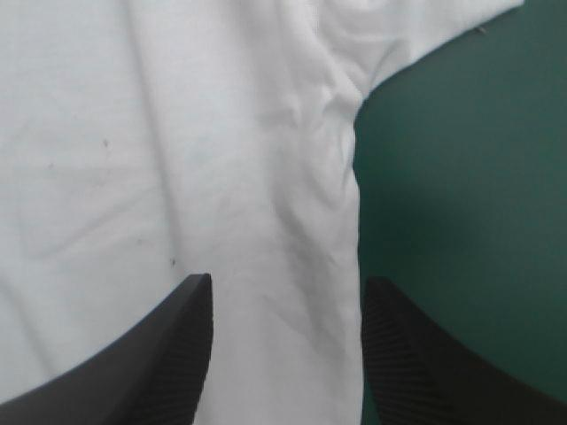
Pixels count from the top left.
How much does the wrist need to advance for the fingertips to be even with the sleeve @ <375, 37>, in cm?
Roughly 6.3 centimetres ahead of the tips.

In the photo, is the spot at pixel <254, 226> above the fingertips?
Yep.

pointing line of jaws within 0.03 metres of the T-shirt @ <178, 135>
nope

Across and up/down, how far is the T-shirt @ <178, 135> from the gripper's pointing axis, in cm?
The gripper should go 4.3 centimetres to the left and 3.3 centimetres up.

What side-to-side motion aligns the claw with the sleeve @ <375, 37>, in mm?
Should be 31 millimetres to the right.

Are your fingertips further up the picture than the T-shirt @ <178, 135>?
Nope.

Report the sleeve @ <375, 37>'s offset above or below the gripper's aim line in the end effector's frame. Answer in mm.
The TCP, moving up or down in gripper coordinates to center on the sleeve @ <375, 37>, needs to go 69 millimetres up.

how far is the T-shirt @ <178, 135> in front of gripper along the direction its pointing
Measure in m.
That'd be 0.069 metres.

